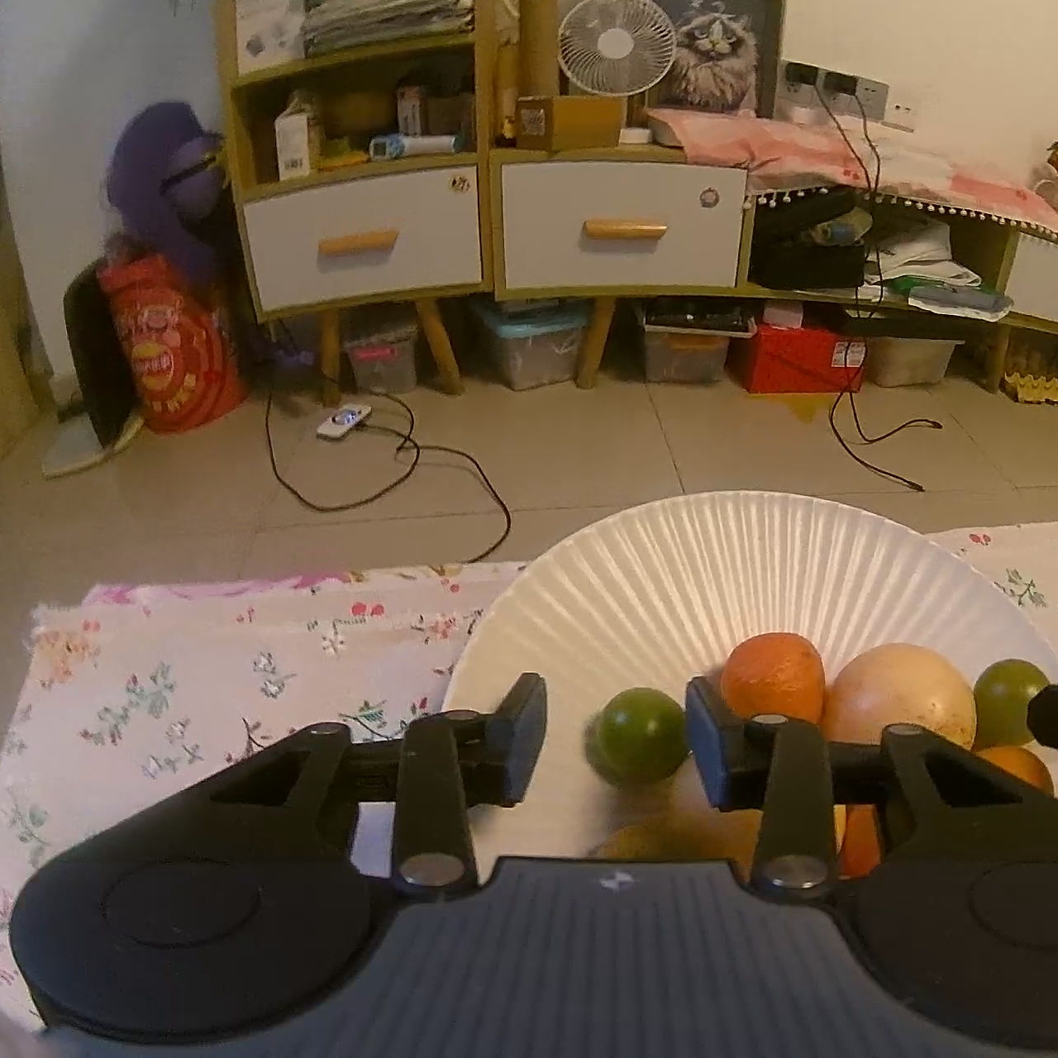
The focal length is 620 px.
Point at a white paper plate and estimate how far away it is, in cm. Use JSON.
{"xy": [717, 545], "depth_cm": 22.7}
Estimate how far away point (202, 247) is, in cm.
75.4
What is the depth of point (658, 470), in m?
0.866
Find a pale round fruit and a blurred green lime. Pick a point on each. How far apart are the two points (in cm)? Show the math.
Pale round fruit: pixel (898, 693), depth ≈ 16.5 cm
Blurred green lime: pixel (640, 734), depth ≈ 16.8 cm
Difference in the image plane ≈ 7.7 cm
Depth difference = 16.8 − 16.5 = 0.3 cm
Distance = √(difference in the image plane² + depth difference²) = √(7.7² + 0.3²) = 7.7 cm
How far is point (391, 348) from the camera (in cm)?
93.7
